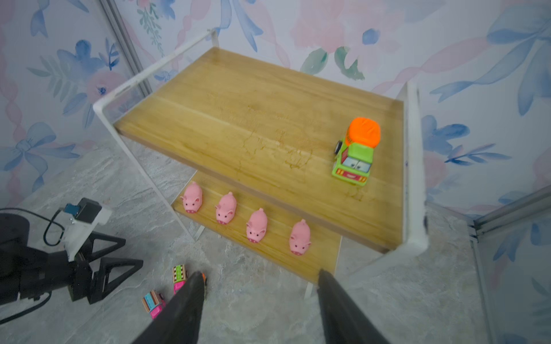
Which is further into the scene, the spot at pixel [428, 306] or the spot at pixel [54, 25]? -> The spot at pixel [54, 25].
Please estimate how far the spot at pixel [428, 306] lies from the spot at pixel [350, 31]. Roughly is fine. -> 22in.
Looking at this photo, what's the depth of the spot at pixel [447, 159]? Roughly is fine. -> 19in.
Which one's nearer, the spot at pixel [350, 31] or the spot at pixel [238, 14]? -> The spot at pixel [350, 31].
